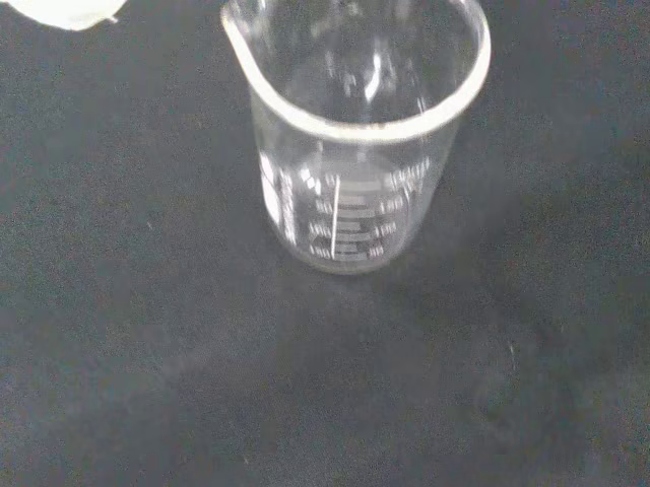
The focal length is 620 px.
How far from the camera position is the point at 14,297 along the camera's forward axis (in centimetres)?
23.7

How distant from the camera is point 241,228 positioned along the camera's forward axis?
0.253 m

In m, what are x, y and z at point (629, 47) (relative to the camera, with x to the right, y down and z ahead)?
(0.145, -0.095, 0.301)

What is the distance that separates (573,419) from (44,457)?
0.185 metres

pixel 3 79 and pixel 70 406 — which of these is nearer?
pixel 70 406

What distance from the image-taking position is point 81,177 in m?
0.261

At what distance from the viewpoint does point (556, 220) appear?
0.851 feet

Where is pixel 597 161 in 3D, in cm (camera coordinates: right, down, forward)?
(11.7, -3.6, 27.3)

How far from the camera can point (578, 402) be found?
227 millimetres

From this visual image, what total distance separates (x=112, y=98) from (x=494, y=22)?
18.4 centimetres

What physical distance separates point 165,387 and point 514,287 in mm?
138

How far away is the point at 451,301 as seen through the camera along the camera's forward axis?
0.796ft

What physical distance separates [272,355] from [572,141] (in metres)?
0.162

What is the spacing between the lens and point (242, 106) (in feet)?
0.916

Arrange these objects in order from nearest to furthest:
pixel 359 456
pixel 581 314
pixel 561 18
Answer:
pixel 359 456, pixel 581 314, pixel 561 18

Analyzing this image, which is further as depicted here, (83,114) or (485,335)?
(83,114)

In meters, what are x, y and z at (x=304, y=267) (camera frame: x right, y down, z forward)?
(-0.009, 0.009, 0.247)

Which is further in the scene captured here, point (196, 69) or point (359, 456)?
point (196, 69)

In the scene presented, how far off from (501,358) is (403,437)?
0.048m

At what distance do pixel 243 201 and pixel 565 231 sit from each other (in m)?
0.134

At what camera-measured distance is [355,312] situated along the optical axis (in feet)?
0.784

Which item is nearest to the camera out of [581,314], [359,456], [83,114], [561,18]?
[359,456]

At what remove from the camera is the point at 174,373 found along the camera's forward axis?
0.744 ft
